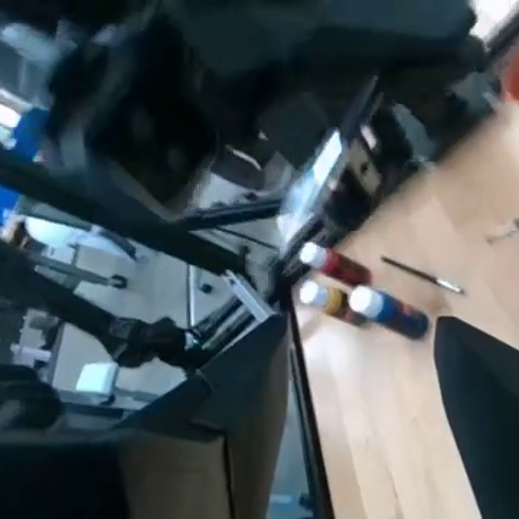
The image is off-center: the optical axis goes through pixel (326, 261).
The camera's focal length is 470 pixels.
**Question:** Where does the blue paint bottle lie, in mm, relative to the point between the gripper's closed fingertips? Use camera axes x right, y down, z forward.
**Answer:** 39, 28, 364

